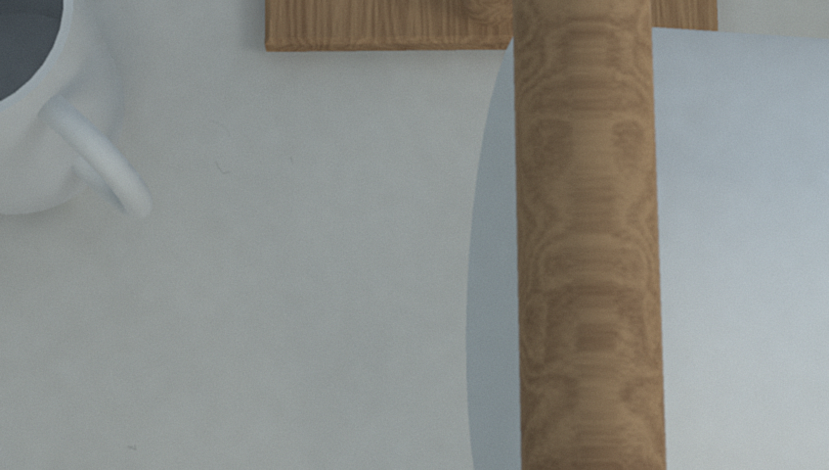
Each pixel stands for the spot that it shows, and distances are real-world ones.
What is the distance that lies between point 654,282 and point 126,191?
1.339 feet

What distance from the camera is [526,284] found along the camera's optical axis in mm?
296

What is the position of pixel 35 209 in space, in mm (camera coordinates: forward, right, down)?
(760, -133, -9)

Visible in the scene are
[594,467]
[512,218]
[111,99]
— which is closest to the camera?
[594,467]

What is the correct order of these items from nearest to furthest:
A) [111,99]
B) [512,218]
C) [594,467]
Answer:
[594,467], [512,218], [111,99]

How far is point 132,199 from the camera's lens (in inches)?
27.13

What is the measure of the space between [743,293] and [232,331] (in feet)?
1.443

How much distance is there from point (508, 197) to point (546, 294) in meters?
0.087

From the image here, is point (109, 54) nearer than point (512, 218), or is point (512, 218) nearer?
point (512, 218)

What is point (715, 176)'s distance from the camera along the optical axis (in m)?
0.332

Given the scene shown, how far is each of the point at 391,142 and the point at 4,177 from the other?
138mm

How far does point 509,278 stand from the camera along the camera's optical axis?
0.373 meters

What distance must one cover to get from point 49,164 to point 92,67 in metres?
0.039

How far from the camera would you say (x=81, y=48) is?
26.83 inches

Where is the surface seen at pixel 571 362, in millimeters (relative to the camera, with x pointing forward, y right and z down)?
(288, 21, 17)

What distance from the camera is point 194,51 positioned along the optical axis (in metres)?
0.776

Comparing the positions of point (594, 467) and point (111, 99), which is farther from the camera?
point (111, 99)

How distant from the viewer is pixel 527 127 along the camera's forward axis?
0.300 m

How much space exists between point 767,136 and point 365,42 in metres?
0.437

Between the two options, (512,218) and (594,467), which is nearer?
(594,467)

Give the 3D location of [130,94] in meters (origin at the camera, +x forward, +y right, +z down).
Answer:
(0.773, -0.101, -0.050)

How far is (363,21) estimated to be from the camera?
30.14 inches

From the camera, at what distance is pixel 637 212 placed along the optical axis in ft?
0.966
